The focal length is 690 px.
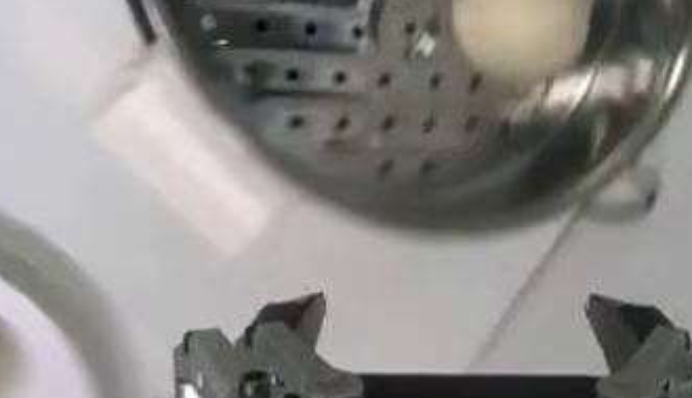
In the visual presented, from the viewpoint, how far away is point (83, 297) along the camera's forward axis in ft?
1.38

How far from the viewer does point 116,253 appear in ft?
1.39

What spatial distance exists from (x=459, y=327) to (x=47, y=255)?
0.848 ft

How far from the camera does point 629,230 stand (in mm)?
504

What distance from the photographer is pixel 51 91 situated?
1.329 ft

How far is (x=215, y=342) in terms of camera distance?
17.1 centimetres

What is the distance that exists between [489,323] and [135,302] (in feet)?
0.75

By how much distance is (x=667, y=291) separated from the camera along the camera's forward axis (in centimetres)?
47.6

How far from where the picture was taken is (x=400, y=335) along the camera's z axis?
18.18 inches

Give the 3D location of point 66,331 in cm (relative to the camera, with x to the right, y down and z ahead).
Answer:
(-15.7, 7.4, 41.9)

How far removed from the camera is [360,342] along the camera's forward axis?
1.498 ft

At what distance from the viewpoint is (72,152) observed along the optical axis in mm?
412

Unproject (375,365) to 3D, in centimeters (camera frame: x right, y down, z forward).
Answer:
(2.1, 10.8, 46.0)

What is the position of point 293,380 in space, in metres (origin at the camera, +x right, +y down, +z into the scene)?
(-0.011, 0.040, 0.158)
